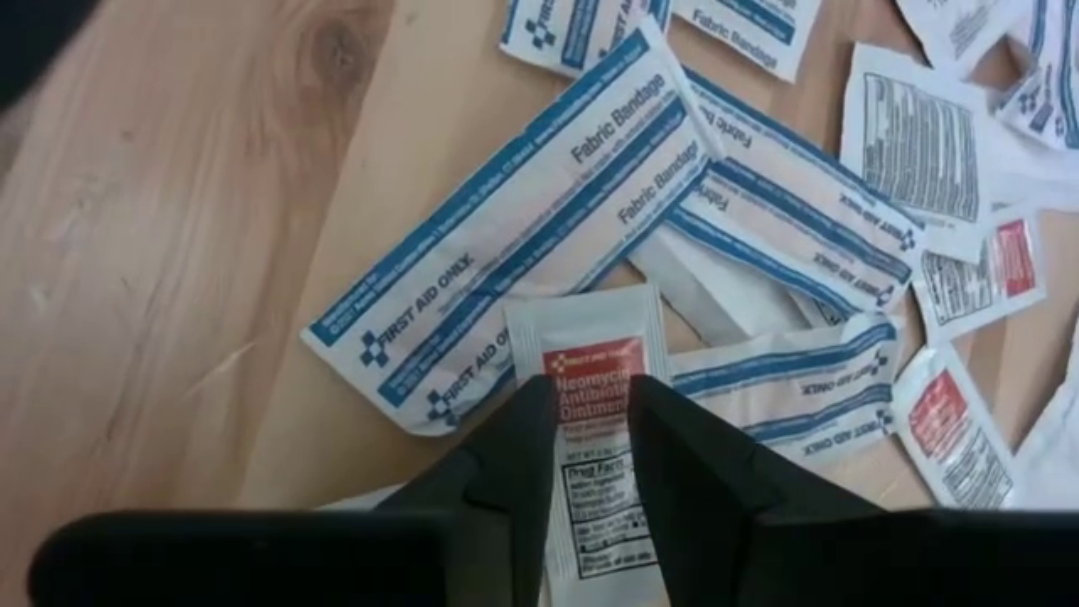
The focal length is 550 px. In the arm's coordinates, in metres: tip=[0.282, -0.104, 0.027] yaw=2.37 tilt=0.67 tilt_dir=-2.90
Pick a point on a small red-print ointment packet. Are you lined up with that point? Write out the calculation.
Small red-print ointment packet: at (589, 420)
Going straight down, the gripper lands at: (593, 404)
Error right in the image ~ -0.001 m
Error up in the image ~ -0.004 m
Image right, in the arm's axes = (cos(yaw), sin(yaw)) = (cos(2.37), sin(2.37)) = (-0.717, 0.697)
Image up, in the arm's axes = (-sin(yaw), cos(yaw)) = (-0.697, -0.717)
Move = error right * image right + error up * image up = -0.001 * (-0.717, 0.697) + (-0.004) * (-0.697, -0.717) = (0.004, 0.002) m
Target = tip + move = (0.282, -0.104) + (0.004, 0.002) = (0.286, -0.102) m
Length of the move = sqrt(0.004**2 + 0.002**2) = 0.004 m
Lined up (within 0.02 m)? 0.004 < 0.02, so yes
